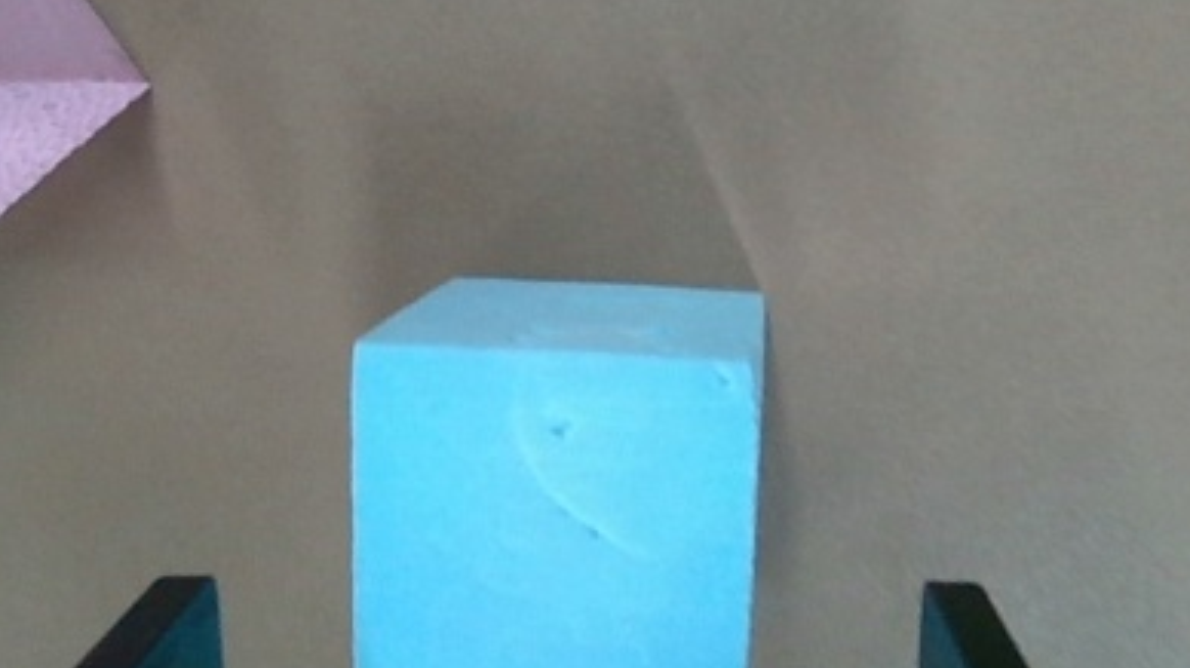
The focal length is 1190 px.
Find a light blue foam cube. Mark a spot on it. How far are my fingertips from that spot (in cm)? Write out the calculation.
Where the fingertips would meet: at (570, 649), depth ≈ 16.4 cm
Light blue foam cube: at (556, 433), depth ≈ 17.4 cm
Ahead = object depth - fingertip depth = 17.4 - 16.4 = 1.0 cm
Right of the fingertips ≈ -0.3 cm
Down from the fingertips ≈ -2.8 cm
Straight-line distance = sqrt(ahead^2 + right^2 + down^2) = sqrt(1.0^2 + (-0.3)^2 + (-2.8)^2) = 3.0 cm
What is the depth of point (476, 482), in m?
0.177
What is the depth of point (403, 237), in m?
0.236
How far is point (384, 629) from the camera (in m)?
0.181
